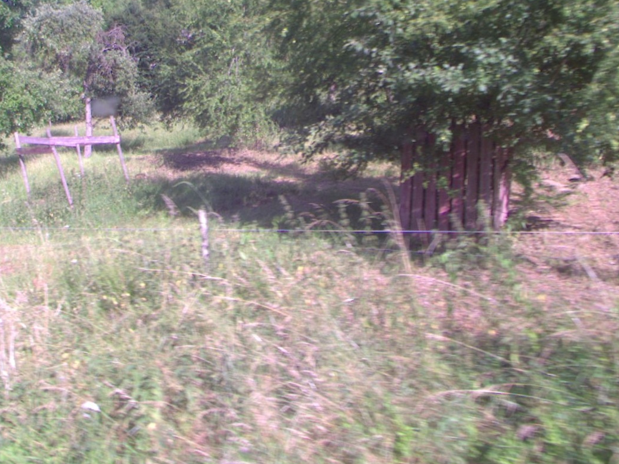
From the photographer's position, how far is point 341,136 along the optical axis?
942 cm

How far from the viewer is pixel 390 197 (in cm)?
1239

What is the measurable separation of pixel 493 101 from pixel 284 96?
9.60ft

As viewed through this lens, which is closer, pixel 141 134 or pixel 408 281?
pixel 408 281

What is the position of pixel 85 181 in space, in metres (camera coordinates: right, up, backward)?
(-5.21, 1.13, -13.02)

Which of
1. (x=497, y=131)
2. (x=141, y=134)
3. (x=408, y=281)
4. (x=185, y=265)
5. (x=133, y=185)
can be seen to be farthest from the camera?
(x=141, y=134)

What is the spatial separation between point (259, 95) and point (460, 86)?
3315 millimetres

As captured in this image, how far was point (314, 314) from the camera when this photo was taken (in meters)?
4.61

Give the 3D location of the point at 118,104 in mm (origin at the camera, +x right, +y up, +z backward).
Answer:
(-9803, 6278, -28934)

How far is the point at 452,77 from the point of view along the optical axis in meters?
6.51

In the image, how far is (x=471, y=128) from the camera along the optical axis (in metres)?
8.42

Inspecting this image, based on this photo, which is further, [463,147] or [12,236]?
[12,236]

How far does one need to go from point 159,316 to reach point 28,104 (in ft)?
42.8

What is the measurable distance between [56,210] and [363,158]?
6.59 meters

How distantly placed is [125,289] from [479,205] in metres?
5.00

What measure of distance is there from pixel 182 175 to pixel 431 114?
10.2 metres

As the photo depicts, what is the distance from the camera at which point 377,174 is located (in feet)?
47.9

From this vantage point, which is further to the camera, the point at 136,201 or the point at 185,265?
the point at 136,201

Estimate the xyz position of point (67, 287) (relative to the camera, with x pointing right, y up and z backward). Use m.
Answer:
(-2.45, -0.54, -5.68)

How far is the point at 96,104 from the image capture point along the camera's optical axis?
30.5 metres

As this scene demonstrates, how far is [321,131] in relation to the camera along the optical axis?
8817 millimetres

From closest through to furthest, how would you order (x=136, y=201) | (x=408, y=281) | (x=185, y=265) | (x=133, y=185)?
(x=185, y=265) < (x=408, y=281) < (x=136, y=201) < (x=133, y=185)

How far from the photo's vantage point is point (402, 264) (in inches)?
323
